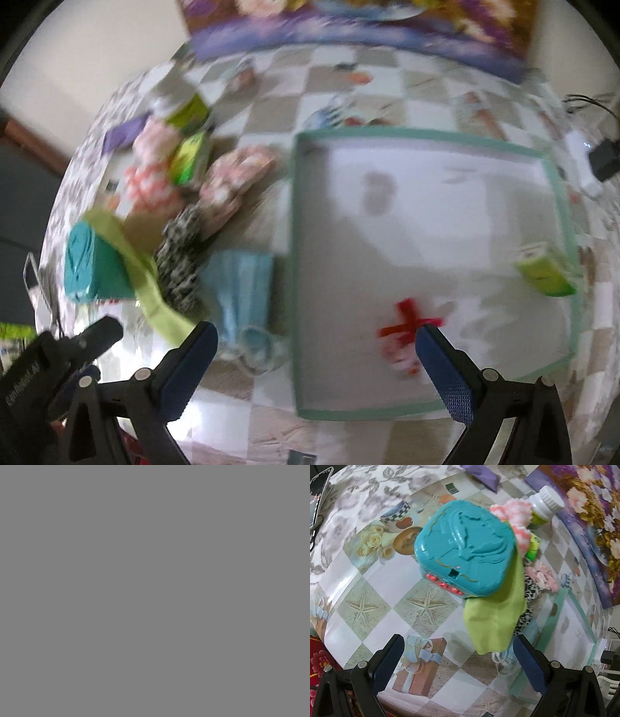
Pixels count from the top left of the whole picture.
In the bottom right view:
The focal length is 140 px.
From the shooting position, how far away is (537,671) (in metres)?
0.066

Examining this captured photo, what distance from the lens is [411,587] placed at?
0.562 feet

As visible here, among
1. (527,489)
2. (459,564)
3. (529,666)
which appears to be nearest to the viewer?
(529,666)

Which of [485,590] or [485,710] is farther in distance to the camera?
[485,710]

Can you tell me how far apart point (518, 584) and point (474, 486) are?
0.232 meters

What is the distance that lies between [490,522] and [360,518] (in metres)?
0.208

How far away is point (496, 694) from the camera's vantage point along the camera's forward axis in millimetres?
182

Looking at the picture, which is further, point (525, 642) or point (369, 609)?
point (369, 609)

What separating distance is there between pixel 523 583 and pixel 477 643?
92mm

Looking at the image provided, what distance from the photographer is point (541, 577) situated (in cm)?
21.1

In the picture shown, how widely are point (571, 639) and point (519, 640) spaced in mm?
286

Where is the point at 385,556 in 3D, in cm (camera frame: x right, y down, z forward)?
(-10.7, -4.7, 16.0)

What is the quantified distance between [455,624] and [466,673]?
0.077m

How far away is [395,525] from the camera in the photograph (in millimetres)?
169

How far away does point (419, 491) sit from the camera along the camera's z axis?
17.9 cm

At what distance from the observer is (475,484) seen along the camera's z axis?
230 millimetres

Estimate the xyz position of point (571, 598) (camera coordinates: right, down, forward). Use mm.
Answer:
(239, 14, 242)

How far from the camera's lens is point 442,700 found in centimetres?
15.4

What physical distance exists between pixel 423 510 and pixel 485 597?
16.6 centimetres

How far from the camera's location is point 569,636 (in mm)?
251

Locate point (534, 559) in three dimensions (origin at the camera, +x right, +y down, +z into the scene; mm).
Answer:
(126, -57, 225)

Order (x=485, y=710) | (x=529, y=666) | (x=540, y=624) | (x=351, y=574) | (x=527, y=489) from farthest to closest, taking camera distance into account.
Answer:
(x=527, y=489), (x=540, y=624), (x=485, y=710), (x=351, y=574), (x=529, y=666)
